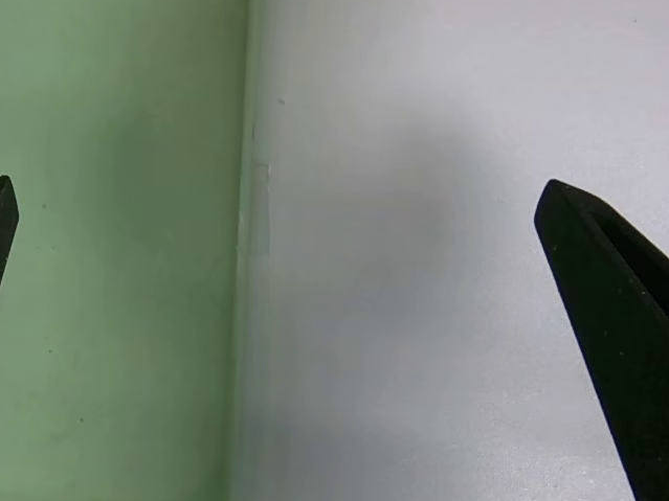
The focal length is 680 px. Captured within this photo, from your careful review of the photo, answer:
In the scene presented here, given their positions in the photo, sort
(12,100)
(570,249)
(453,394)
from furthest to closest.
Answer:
(12,100) > (453,394) > (570,249)

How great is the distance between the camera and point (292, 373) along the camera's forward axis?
22.7cm

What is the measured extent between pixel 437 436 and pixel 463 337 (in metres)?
0.032

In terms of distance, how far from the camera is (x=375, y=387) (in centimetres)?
22.4

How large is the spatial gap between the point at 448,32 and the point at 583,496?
0.148 meters

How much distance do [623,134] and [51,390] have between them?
0.677 feet

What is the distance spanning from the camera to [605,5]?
0.226m

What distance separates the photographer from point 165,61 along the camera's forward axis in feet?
0.779

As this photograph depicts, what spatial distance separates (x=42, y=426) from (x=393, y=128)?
0.530 feet

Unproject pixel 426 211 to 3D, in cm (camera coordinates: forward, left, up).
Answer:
(22.6, -2.8, 1.2)

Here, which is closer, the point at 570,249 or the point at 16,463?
the point at 570,249

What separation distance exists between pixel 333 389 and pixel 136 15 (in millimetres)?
150

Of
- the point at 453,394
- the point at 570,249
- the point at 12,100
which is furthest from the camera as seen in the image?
the point at 12,100

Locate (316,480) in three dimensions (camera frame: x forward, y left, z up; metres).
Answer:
(0.224, 0.007, -0.074)

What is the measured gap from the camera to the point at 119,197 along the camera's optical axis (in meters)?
0.236

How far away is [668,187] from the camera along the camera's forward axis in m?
0.219

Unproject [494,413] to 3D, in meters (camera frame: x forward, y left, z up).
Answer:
(0.220, -0.047, -0.050)

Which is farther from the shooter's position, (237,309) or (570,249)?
(237,309)

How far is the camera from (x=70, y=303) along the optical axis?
23.5 centimetres

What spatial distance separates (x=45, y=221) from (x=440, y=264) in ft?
0.460

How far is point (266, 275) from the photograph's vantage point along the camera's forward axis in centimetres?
23.0

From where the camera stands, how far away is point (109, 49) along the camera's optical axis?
0.788 feet
